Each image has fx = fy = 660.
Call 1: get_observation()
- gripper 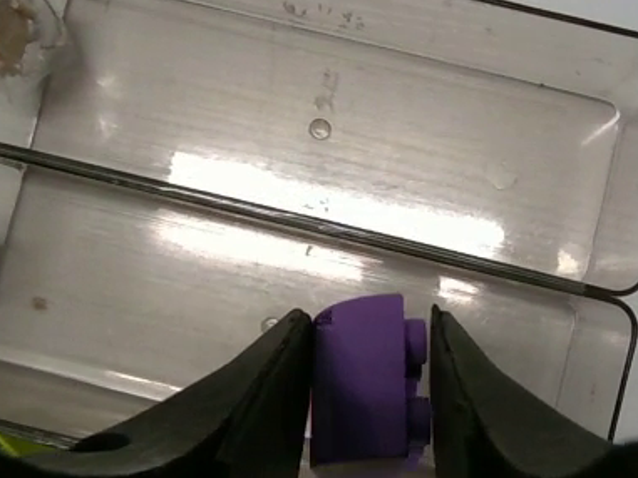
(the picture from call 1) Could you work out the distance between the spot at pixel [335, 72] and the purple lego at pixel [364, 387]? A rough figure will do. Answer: 159 millimetres.
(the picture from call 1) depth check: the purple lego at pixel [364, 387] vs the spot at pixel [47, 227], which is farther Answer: The spot at pixel [47, 227].
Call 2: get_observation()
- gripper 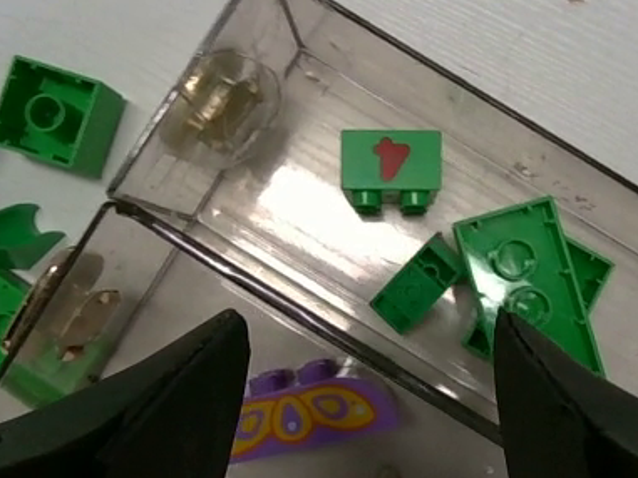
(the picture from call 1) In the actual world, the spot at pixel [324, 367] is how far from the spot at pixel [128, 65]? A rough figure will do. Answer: 181 millimetres.
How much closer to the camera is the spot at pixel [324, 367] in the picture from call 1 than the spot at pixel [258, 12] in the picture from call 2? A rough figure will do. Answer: 63 millimetres.
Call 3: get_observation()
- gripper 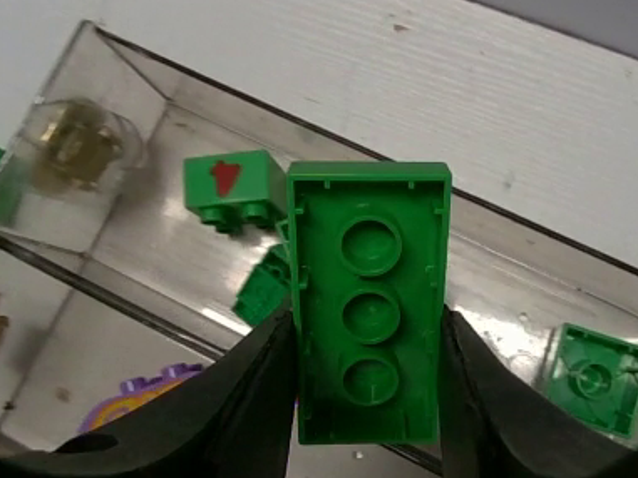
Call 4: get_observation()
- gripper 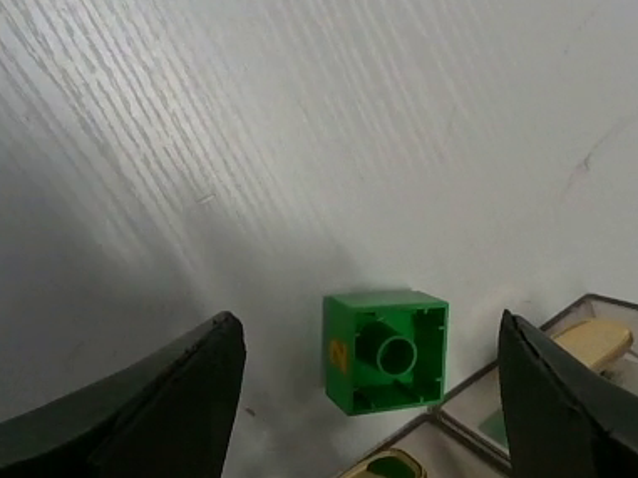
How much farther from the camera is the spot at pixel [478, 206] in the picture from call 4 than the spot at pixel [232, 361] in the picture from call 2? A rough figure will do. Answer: 80 millimetres.
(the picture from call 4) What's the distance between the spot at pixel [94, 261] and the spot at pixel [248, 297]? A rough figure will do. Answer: 43 millimetres.
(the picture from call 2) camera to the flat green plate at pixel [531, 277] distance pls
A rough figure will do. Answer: 196 millimetres.
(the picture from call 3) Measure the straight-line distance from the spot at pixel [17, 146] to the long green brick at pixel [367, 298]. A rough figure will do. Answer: 145 millimetres.
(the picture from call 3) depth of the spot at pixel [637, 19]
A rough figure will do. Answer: 258 millimetres.
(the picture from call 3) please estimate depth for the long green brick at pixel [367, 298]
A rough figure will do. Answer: 138 millimetres.
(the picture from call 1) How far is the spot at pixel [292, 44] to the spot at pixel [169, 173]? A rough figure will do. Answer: 69 millimetres.
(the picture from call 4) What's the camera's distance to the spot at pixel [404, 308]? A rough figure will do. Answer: 188 millimetres.
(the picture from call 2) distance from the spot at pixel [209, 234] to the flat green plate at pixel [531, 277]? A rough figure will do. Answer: 116 millimetres.
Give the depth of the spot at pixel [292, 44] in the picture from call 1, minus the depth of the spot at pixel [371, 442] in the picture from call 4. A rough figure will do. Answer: 44 millimetres.
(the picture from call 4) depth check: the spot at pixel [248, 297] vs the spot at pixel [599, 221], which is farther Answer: The spot at pixel [599, 221].
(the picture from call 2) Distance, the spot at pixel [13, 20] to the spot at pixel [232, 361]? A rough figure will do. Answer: 188 millimetres.
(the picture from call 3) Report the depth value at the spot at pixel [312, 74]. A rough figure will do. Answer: 283 millimetres.
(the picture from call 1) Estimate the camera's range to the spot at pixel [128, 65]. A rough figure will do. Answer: 267 millimetres.
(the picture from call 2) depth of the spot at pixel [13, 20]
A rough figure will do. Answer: 261 millimetres.
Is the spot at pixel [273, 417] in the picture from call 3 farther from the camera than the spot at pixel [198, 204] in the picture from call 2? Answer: No.
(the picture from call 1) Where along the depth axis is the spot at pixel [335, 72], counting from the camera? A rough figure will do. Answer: 256 millimetres.
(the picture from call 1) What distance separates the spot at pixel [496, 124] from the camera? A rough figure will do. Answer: 247 millimetres.
